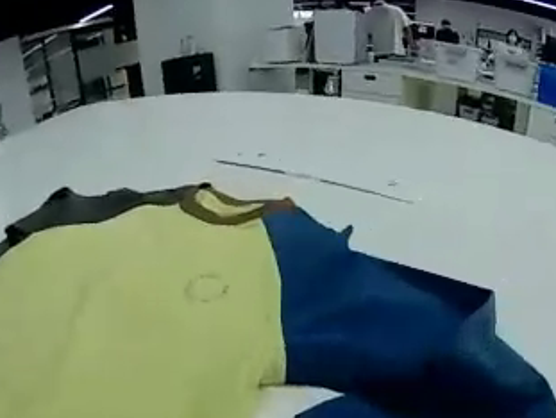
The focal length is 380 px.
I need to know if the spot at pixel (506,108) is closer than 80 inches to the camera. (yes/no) No.
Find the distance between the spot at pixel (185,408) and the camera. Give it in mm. Around 176 millimeters.
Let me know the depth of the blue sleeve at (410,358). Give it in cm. The blue sleeve at (410,358) sits about 19.0 centimeters away.
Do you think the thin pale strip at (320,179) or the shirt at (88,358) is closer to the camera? The shirt is in front.
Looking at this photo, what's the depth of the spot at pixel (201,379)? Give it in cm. The depth is 19.4 centimeters.
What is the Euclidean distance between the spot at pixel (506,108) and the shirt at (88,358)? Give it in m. They're about 4.892 meters apart.
